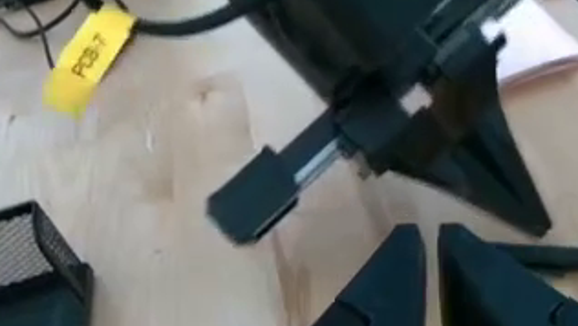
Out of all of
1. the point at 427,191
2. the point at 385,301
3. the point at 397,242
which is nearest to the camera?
the point at 385,301

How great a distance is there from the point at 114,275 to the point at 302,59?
150 millimetres

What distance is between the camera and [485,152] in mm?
225

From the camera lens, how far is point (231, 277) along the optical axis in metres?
0.28

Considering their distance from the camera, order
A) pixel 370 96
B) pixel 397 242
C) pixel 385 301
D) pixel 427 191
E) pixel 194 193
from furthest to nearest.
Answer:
pixel 194 193
pixel 427 191
pixel 370 96
pixel 397 242
pixel 385 301

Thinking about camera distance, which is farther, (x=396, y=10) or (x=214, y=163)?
(x=214, y=163)

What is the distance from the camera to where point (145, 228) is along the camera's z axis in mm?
319

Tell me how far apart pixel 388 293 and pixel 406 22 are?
11.5 cm

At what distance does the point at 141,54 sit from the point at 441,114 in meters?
0.28

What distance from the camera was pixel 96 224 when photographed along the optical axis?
0.33m

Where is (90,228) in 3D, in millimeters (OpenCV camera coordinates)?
(-102, 34, 328)

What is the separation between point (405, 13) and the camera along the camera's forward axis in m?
0.17

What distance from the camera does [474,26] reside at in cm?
21.7

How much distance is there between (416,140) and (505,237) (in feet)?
0.26

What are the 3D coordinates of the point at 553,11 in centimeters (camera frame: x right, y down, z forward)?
(17.9, -10.2, 37.8)

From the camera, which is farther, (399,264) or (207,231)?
(207,231)

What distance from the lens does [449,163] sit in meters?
0.23

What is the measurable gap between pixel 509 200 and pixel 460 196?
20mm

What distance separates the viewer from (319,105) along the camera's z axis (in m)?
0.36

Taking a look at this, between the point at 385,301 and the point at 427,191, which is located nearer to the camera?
the point at 385,301

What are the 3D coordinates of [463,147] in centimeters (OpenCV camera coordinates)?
(6.9, -0.6, 22.7)

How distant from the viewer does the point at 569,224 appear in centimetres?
25.9

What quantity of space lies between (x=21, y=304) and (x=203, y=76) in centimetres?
18.2
